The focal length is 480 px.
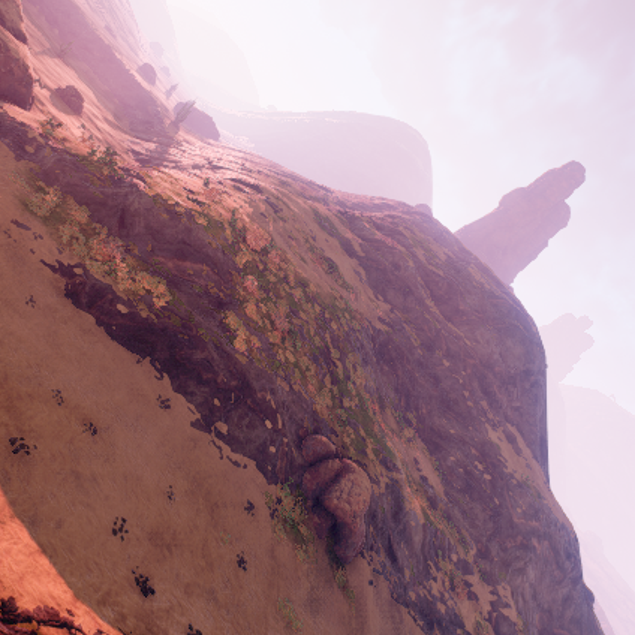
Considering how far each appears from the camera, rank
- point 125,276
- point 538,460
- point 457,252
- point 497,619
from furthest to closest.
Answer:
point 457,252 > point 538,460 > point 497,619 > point 125,276

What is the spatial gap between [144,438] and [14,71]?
70.2ft

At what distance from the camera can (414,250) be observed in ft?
184

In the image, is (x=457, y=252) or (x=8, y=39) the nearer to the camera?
(x=8, y=39)

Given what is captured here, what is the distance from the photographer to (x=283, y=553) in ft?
68.5

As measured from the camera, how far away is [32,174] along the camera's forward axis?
67.4 ft

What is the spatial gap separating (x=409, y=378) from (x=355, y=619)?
22.2m

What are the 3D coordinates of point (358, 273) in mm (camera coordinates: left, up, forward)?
(-3734, 4372, 45459)

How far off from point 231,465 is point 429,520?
16625 mm

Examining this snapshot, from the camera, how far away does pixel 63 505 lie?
12.4 meters

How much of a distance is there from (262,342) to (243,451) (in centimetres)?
586

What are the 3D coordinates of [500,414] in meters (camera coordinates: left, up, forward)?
(-17.96, -9.20, 51.18)

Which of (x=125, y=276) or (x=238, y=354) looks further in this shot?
(x=238, y=354)

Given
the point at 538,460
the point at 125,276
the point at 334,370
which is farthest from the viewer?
the point at 538,460

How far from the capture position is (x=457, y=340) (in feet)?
167

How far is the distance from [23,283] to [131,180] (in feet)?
34.0

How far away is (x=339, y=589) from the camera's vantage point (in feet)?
75.5

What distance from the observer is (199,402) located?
832 inches

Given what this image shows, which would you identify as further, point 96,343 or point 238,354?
point 238,354

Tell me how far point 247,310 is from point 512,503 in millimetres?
29190

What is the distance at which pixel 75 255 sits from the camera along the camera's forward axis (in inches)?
762

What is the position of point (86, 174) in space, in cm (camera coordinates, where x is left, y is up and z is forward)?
(1180, 731, 2272)

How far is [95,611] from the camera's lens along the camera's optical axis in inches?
428
